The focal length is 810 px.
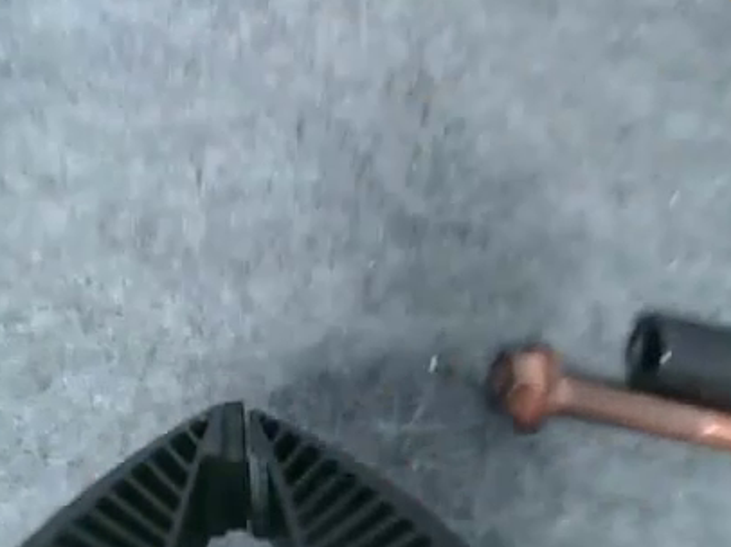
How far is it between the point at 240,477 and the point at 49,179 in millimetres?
107

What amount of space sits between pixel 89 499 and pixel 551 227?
0.459ft

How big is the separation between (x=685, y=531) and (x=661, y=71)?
0.400ft

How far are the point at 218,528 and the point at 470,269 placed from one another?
102mm

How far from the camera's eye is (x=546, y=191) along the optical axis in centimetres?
21.2

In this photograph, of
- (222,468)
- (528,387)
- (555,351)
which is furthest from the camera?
(555,351)

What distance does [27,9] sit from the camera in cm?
20.4

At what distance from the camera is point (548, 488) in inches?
7.25

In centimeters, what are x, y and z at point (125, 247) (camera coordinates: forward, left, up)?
(18.6, 5.6, 0.6)

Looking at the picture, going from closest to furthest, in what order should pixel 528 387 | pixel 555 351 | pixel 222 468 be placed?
1. pixel 222 468
2. pixel 528 387
3. pixel 555 351

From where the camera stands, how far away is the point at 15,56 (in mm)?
199

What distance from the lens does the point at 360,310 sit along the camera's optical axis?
19.1cm

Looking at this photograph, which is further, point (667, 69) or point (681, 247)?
point (667, 69)

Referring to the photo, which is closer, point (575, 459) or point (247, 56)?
point (575, 459)

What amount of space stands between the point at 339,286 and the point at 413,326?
0.064 feet

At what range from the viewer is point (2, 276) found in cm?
17.9

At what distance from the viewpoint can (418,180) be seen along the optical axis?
20.6 cm

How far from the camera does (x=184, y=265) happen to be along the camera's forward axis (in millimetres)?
187

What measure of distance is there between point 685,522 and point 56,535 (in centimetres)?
14.4

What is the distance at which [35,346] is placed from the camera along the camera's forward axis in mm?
175

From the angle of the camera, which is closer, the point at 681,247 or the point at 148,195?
the point at 148,195

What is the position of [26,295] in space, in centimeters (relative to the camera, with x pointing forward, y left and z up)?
(17.8, 7.7, -0.5)

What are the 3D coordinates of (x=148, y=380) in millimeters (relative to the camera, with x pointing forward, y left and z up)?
(177, 48, -24)
